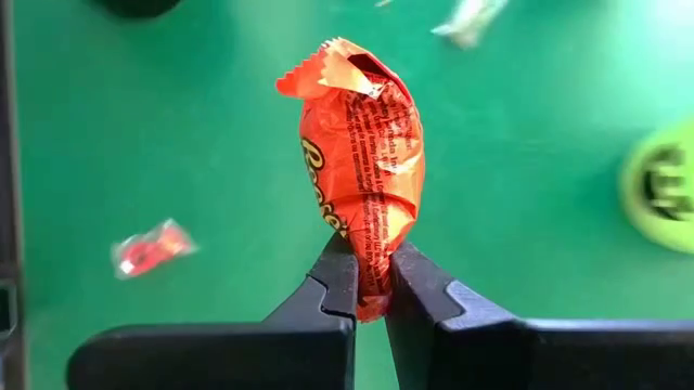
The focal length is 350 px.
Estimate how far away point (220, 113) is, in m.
0.324
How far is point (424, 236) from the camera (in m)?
0.303
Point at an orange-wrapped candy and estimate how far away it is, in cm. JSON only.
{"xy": [360, 126], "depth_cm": 8.7}
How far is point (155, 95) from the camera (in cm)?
32.9
